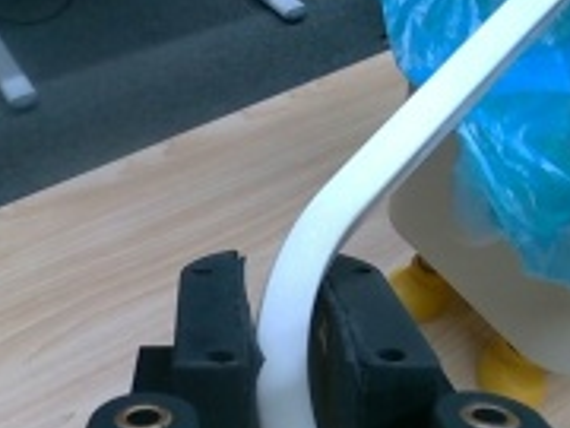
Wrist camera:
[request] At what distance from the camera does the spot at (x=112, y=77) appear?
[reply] 1.63 metres
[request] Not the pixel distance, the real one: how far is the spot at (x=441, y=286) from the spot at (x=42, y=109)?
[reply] 1.32 metres
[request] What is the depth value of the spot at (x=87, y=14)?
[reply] 1.83 metres
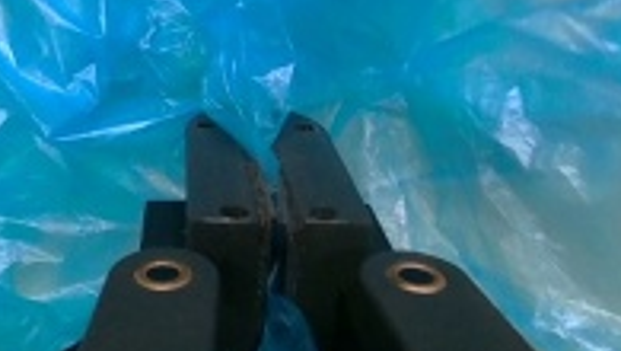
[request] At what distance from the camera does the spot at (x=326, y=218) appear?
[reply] 0.08 metres
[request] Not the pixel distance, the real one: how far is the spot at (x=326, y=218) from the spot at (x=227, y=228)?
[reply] 0.01 metres
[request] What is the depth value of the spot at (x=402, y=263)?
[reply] 0.08 metres
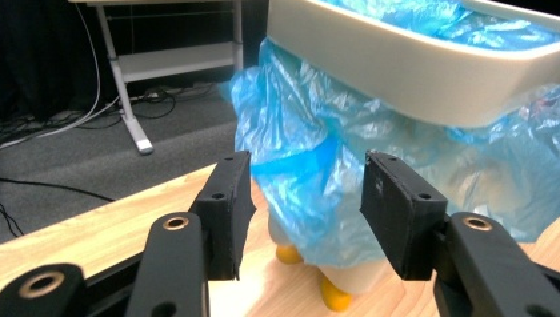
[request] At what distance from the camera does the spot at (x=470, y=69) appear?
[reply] 0.12 metres
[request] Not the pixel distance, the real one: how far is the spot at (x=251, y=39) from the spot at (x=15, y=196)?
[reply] 1.63 metres
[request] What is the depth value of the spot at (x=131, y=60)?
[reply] 1.58 metres
